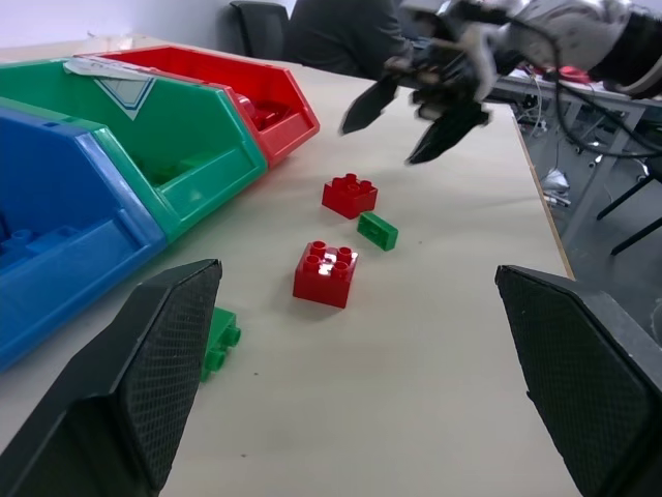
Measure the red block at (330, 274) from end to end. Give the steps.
Real size ~ 3.0 cm
Edges: (297, 266), (351, 279)
Apparent size = sqrt((351 - 297)**2 + (279 - 266)**2) = 56 px
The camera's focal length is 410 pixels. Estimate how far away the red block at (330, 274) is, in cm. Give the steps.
Depth = focal length * real size / apparent size = 410 * 3.0 / 56 = 22.0 cm
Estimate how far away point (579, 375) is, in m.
0.07
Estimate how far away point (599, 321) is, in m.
0.07
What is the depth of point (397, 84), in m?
0.35
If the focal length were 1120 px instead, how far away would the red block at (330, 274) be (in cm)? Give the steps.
Depth = focal length * real size / apparent size = 1120 * 3.0 / 56 = 60.0 cm
